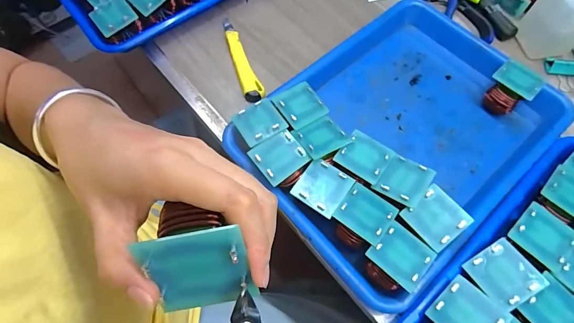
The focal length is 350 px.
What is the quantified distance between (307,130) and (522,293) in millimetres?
234

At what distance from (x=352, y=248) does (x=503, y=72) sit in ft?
0.87

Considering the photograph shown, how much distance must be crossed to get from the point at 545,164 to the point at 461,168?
0.08m

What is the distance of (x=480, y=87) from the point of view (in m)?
0.44

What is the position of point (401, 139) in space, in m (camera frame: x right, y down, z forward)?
(0.135, -0.026, 0.406)

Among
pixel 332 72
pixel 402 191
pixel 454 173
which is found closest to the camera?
pixel 402 191

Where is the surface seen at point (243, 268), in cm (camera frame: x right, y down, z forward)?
(-1.9, 4.8, 15.5)

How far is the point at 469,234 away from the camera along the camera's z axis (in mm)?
327

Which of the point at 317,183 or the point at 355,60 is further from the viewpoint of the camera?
the point at 355,60

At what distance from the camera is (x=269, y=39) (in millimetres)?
467

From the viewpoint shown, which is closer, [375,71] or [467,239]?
[467,239]

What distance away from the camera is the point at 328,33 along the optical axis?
1.544 ft

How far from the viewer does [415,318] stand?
0.964 ft

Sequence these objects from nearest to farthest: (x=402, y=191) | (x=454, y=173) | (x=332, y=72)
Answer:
(x=402, y=191), (x=454, y=173), (x=332, y=72)

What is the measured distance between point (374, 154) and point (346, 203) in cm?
6.1

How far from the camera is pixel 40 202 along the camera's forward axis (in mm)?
214

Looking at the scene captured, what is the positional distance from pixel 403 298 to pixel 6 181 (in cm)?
30.4

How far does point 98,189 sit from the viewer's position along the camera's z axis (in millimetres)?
161

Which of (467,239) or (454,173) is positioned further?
(454,173)

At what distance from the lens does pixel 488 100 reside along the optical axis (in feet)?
1.36

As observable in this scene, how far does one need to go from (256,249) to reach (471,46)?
1.434ft

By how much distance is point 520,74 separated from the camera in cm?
39.1

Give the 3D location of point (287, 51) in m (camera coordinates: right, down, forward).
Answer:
(0.000, -0.145, 0.456)
